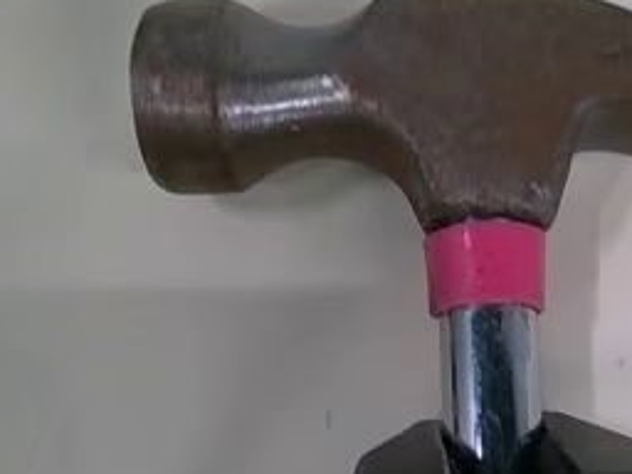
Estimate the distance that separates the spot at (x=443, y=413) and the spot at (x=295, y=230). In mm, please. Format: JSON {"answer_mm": 31}
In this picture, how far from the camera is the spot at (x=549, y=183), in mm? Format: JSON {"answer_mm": 97}
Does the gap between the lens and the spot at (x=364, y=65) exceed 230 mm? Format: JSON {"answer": false}
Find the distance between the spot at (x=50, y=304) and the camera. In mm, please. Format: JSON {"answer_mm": 116}
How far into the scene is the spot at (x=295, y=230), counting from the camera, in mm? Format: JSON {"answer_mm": 116}
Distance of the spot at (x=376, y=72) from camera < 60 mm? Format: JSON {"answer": false}
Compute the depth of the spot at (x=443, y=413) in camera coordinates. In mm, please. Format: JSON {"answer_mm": 95}
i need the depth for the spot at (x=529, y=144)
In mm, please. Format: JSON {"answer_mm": 98}
